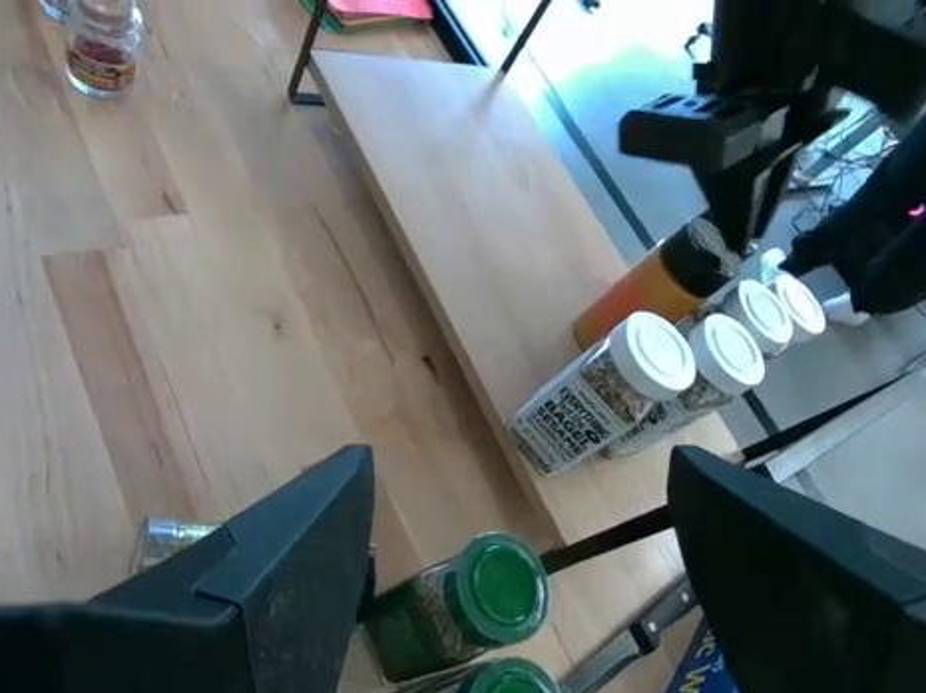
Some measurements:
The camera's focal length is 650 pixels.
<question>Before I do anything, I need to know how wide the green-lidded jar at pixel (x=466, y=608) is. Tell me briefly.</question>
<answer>3.9cm, roughly.</answer>
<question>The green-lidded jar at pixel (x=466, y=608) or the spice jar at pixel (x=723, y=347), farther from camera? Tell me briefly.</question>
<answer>The farther one is the spice jar.</answer>
